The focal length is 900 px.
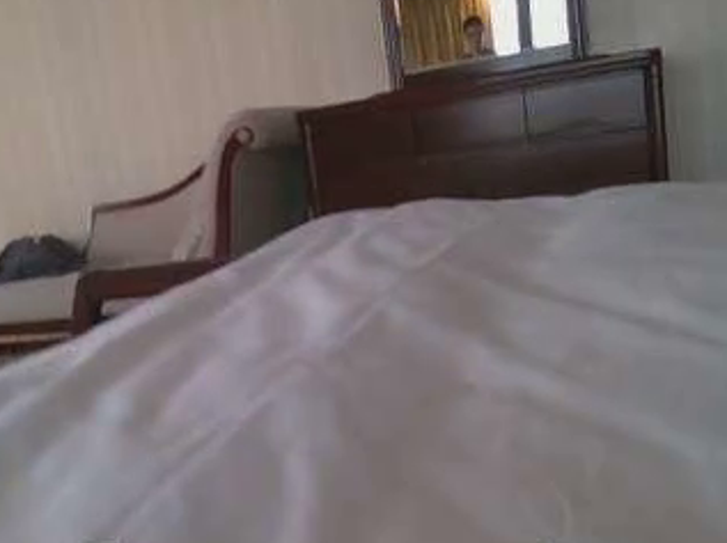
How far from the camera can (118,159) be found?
3.933 metres

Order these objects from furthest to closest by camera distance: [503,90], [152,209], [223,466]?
[152,209], [503,90], [223,466]

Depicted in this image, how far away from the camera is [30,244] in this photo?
3.749 m

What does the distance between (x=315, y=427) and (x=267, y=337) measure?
23.3 cm

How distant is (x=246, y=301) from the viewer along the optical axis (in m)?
0.884

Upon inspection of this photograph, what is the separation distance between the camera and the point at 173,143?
3840mm

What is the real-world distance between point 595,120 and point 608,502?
265.9 centimetres

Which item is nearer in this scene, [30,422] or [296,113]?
[30,422]

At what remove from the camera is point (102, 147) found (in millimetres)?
3948

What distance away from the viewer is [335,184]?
316.0 centimetres

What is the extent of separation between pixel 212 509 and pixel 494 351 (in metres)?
0.239

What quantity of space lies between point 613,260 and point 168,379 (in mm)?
399

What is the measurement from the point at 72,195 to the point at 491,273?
3556 mm

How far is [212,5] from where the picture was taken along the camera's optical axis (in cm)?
368.6

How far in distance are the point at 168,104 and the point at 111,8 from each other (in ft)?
1.539

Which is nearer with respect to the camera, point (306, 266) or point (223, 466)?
point (223, 466)

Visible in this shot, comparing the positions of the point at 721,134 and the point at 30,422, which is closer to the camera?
the point at 30,422

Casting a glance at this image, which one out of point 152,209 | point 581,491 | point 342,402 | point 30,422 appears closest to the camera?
point 581,491

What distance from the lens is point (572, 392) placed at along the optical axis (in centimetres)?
46.2

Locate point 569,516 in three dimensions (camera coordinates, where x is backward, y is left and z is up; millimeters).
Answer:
(-340, -78, -93)

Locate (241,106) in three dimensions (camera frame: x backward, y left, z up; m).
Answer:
(-3.717, 0.500, 0.668)

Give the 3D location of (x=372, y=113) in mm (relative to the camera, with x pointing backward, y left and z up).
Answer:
(-3080, -25, 523)

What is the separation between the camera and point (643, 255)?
0.786 meters
